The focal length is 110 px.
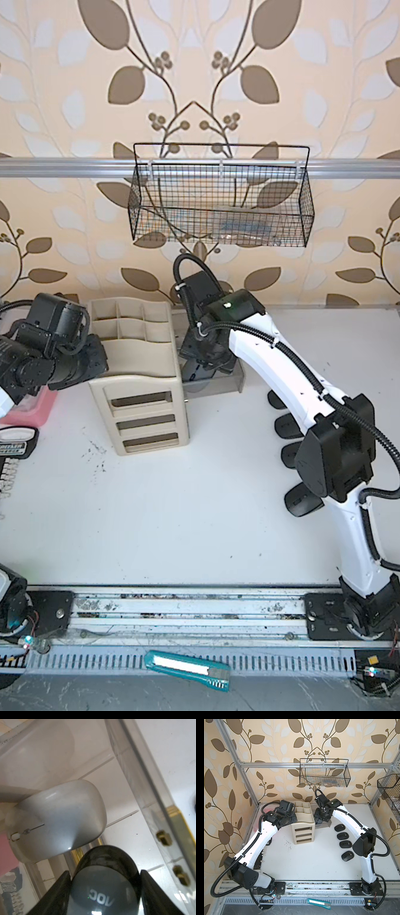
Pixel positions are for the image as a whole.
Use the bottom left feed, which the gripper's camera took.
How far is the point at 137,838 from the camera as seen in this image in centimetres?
25.2

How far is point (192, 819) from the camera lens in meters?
0.215

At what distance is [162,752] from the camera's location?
22.2cm

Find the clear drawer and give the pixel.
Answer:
[140, 790]

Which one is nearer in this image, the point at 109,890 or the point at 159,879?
the point at 109,890

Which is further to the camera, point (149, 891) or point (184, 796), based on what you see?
point (184, 796)

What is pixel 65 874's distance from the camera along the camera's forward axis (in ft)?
0.291

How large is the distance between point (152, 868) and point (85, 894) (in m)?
0.222

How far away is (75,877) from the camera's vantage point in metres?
0.089

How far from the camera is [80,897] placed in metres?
0.081

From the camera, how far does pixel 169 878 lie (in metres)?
0.239

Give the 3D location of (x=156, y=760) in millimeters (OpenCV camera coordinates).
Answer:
(124, -113, 227)

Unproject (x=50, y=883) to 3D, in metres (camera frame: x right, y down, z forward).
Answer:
(-0.137, 0.179, 0.328)

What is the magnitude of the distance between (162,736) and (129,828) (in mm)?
192

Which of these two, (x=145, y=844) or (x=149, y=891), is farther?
(x=145, y=844)

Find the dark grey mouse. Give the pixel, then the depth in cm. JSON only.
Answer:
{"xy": [105, 897], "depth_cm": 7.7}

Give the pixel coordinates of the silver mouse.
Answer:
[59,820]

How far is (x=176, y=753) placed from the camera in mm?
214

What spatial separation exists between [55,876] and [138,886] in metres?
0.300

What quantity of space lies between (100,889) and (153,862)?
21.5 centimetres
